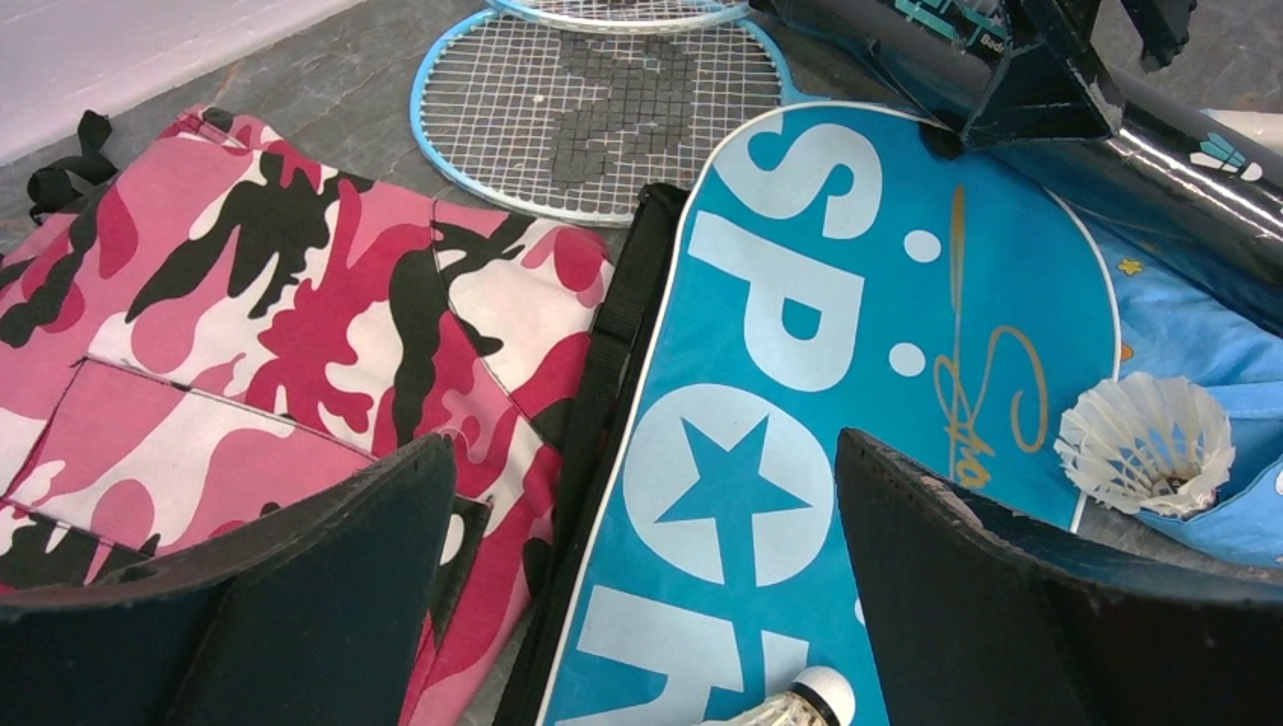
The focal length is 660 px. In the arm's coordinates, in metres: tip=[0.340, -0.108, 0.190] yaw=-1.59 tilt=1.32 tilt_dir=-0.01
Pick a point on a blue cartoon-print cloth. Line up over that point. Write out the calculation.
Blue cartoon-print cloth: at (1196, 341)
Where the gripper would land: (655, 555)
Gap right in the image ≈ 0.281 m
Gap up in the image ≈ 0.104 m
Image right, in the arm's axes = (cos(yaw), sin(yaw)) = (cos(-1.59), sin(-1.59)) = (-0.019, -1.000)
Image up, in the arm's axes = (-sin(yaw), cos(yaw)) = (1.000, -0.019)
Move = gap right · image right + gap up · image up = 0.281 · (-0.019, -1.000) + 0.104 · (1.000, -0.019) = (0.099, -0.283) m
New position = tip + move = (0.340, -0.108) + (0.099, -0.283) = (0.439, -0.391) m
Distance to move = √(0.099² + (-0.283)²) = 0.300 m
Lined up before moving (within 0.02 m)? 0.300 ≥ 0.02, so no
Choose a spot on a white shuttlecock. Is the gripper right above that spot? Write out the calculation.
White shuttlecock: at (1143, 445)
Where the gripper would land: (655, 555)
Gap right in the image ≈ 0.222 m
Gap up in the image ≈ 0.043 m
Image right, in the arm's axes = (cos(yaw), sin(yaw)) = (cos(-1.59), sin(-1.59)) = (-0.019, -1.000)
Image up, in the arm's axes = (-sin(yaw), cos(yaw)) = (1.000, -0.019)
Move = gap right · image right + gap up · image up = 0.222 · (-0.019, -1.000) + 0.043 · (1.000, -0.019) = (0.039, -0.223) m
New position = tip + move = (0.340, -0.108) + (0.039, -0.223) = (0.379, -0.331) m
Distance to move = √(0.039² + (-0.223)²) = 0.226 m
Lined up (within 0.02 m)? 0.226 ≥ 0.02, so no
